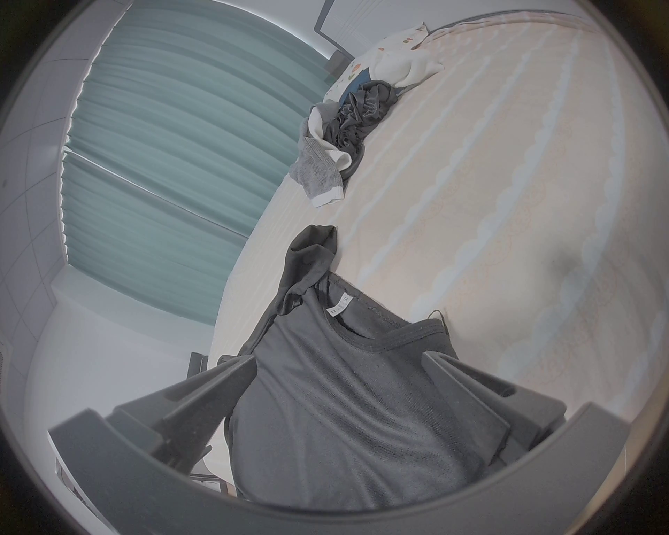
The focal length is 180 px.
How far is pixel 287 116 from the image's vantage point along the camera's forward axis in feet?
3.713

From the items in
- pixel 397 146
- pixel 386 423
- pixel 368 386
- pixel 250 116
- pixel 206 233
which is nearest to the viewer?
pixel 386 423

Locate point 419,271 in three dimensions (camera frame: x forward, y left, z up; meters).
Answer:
(0.151, -0.076, -0.003)

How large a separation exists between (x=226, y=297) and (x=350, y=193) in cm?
119.8

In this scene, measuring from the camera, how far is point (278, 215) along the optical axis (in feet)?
2.374

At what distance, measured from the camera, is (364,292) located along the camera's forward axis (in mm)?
195

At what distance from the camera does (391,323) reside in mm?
151

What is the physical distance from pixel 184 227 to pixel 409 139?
77.86 inches

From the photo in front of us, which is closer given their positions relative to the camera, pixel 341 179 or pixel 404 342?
pixel 404 342

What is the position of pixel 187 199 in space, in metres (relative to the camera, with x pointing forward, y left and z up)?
(1.287, 1.307, 0.613)

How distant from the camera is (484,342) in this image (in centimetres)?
9.1

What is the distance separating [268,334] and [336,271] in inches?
8.10

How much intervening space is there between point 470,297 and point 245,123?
1.684 meters

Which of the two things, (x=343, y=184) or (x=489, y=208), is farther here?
(x=343, y=184)

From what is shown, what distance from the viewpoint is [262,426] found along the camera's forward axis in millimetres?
232

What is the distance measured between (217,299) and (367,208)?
2.451 metres

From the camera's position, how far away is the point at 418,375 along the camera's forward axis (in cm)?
10.9

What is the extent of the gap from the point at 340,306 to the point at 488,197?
18.4 centimetres

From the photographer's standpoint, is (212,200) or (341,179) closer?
(341,179)

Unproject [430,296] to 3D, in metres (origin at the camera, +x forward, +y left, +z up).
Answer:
(0.135, -0.078, -0.024)

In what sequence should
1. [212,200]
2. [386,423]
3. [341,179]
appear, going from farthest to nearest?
[212,200]
[341,179]
[386,423]

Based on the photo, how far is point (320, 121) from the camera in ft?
1.015

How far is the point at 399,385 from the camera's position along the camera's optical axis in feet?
0.380
